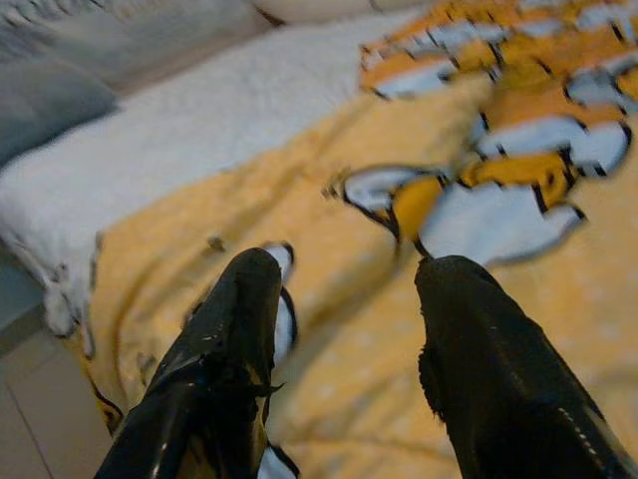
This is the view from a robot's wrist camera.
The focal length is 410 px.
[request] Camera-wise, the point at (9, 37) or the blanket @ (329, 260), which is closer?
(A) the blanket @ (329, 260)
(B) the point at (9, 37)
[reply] A
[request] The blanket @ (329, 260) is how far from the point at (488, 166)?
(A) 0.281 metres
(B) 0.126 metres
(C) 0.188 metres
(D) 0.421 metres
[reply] C
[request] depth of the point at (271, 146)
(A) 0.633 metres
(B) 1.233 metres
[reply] A
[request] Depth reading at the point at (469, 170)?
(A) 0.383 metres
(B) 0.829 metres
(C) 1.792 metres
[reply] A
